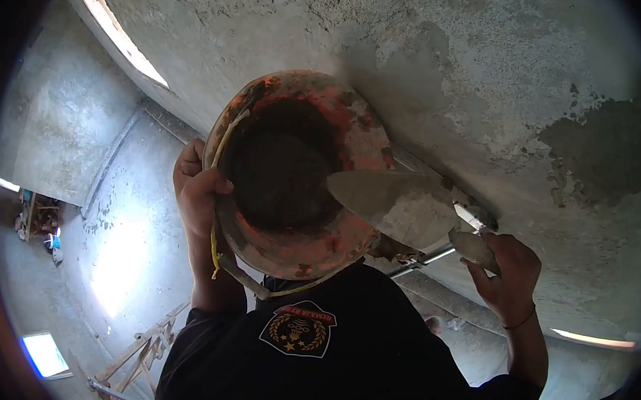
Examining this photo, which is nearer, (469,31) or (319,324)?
(469,31)

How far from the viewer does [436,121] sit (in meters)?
0.274

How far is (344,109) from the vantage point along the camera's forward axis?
1.112ft

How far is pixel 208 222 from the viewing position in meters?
0.216

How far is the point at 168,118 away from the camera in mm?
2033

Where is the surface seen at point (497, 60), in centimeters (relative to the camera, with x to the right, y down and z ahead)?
(16.6, -13.4, 13.0)

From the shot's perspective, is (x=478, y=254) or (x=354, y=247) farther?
(x=354, y=247)

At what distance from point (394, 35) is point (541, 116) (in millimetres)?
187

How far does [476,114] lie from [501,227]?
31.2cm

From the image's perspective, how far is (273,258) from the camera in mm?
286

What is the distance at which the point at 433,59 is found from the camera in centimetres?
18.8

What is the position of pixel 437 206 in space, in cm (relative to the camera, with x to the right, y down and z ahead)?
(13.4, 0.8, 23.2)

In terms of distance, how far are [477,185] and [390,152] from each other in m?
0.179

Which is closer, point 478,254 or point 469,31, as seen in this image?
point 469,31

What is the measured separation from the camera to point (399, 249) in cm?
60.0

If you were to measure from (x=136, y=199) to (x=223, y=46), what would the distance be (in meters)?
2.617

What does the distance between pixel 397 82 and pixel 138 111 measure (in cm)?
320.6

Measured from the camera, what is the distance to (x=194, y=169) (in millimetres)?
227

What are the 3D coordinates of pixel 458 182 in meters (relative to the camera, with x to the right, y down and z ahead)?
(0.262, -0.033, 0.369)

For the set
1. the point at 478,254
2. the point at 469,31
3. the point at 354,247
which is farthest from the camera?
the point at 354,247

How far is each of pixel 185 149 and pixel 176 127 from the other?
8.478 ft

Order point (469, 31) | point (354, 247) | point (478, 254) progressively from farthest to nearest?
point (354, 247) > point (478, 254) > point (469, 31)

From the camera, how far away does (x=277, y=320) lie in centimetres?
23.5
